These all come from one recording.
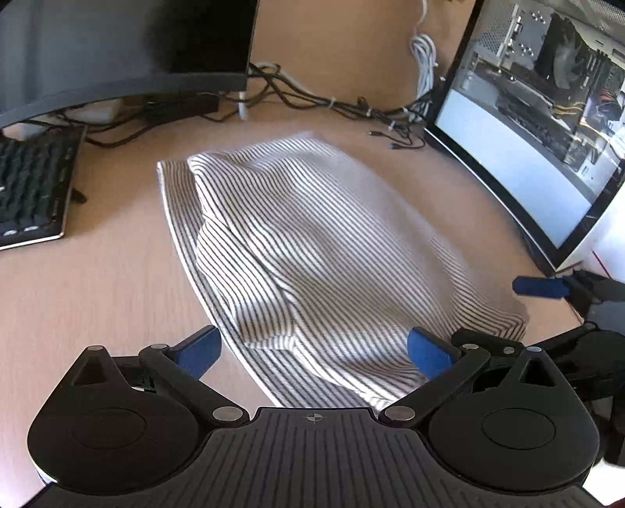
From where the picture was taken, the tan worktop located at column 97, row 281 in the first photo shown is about 17.3 cm away.
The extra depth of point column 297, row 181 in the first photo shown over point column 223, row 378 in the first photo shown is 7.3 cm.
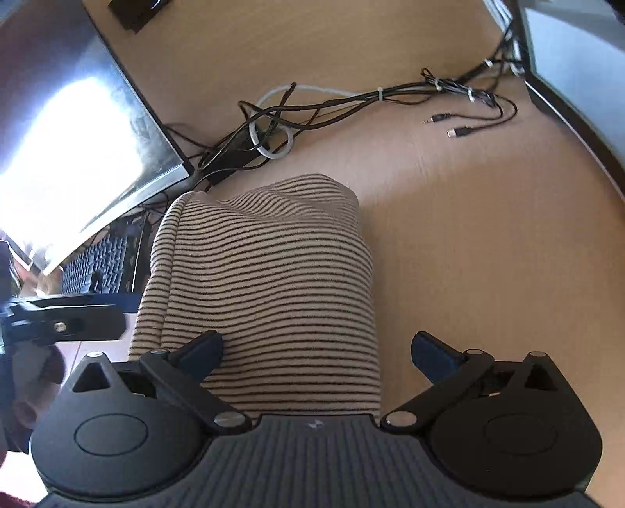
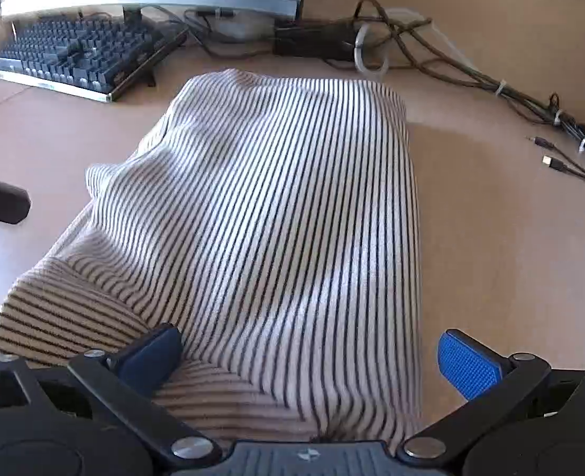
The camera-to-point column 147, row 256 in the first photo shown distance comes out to 19.8 cm.
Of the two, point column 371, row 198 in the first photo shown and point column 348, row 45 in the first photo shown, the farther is point column 348, row 45 in the first photo shown.
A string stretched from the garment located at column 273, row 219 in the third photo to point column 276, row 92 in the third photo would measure 13.5 cm.
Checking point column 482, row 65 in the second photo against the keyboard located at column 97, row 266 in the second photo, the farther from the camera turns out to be the keyboard located at column 97, row 266 in the second photo.
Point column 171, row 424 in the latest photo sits 6.4 cm from the camera.
